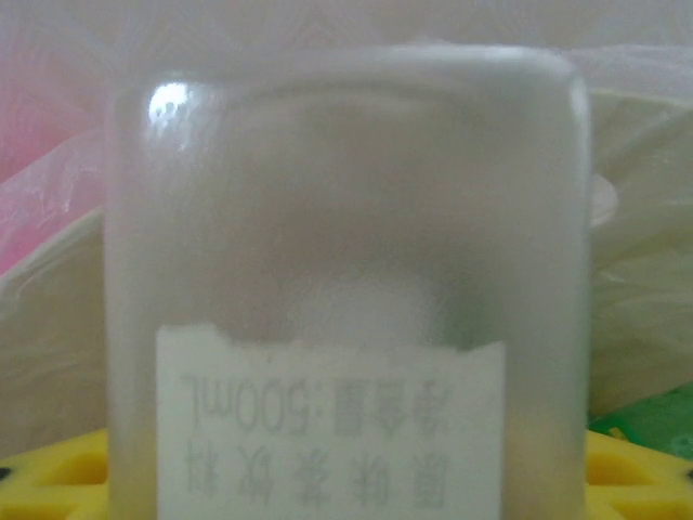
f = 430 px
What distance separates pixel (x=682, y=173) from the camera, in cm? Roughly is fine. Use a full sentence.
From where the picture was taken, pixel (x=682, y=173) is about 11cm away.

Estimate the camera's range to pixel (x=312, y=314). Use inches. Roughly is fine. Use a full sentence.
The camera is separated from pixel (x=312, y=314) by 2in.

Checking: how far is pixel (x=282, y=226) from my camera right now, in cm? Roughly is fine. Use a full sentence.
The depth of pixel (x=282, y=226) is 5cm.

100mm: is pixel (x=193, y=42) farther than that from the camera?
Yes

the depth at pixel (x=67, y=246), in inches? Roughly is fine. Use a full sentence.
The estimated depth of pixel (x=67, y=246) from the camera is 4in.

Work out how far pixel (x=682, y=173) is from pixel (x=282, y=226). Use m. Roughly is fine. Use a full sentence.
As the crow flies, pixel (x=682, y=173) to pixel (x=282, y=226) is 0.12m.

